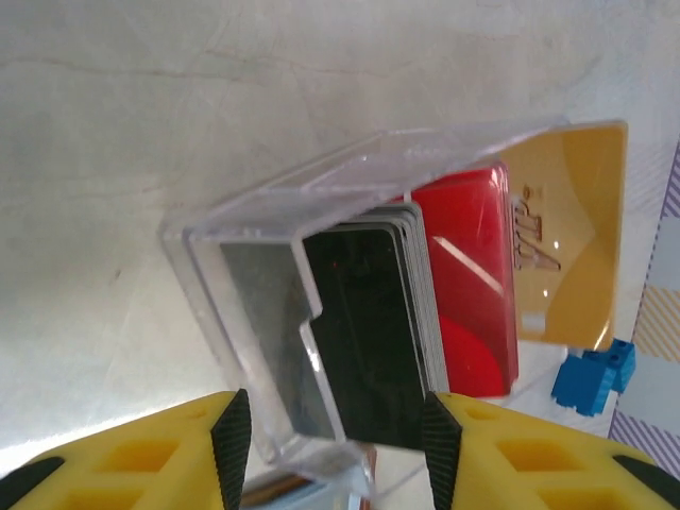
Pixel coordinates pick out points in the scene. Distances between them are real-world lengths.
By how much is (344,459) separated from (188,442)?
0.471 ft

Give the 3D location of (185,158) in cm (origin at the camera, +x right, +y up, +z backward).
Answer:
(-4.4, 2.9, -12.3)

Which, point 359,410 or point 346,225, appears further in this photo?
point 359,410

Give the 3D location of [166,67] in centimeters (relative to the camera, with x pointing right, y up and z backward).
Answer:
(-4.6, 5.2, -11.4)

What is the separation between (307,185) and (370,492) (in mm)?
163

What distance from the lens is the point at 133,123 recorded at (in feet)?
0.37

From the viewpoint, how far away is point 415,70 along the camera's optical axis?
175 mm

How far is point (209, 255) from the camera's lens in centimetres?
13.4

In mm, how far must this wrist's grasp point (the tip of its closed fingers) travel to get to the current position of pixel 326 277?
38

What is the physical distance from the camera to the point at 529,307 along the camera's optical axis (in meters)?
0.16

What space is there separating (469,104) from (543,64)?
75 millimetres

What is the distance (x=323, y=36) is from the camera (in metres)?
0.14

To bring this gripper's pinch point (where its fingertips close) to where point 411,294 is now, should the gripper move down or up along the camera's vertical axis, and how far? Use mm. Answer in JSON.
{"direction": "up", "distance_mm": 25}

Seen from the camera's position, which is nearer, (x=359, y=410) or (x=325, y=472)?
(x=359, y=410)

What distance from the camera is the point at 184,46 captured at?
0.12 meters

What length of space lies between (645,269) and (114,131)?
21.07 inches

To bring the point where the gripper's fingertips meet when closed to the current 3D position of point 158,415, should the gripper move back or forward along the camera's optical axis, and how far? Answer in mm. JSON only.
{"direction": "back", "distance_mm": 17}

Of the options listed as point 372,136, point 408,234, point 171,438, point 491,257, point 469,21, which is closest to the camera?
point 171,438

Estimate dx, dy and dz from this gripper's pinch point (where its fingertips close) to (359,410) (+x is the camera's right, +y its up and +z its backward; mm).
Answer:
(8, -16, -46)

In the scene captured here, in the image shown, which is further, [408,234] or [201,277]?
[201,277]

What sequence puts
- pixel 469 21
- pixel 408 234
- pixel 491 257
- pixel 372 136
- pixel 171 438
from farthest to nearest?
pixel 469 21 → pixel 372 136 → pixel 491 257 → pixel 408 234 → pixel 171 438

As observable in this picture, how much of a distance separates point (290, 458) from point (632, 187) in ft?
1.26

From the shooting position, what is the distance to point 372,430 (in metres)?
0.14

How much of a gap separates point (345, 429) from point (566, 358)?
0.28 metres

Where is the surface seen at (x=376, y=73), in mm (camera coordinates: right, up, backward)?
(17, 71, -162)

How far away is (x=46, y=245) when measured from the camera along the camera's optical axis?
105 mm

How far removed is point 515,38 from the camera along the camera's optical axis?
0.21 m
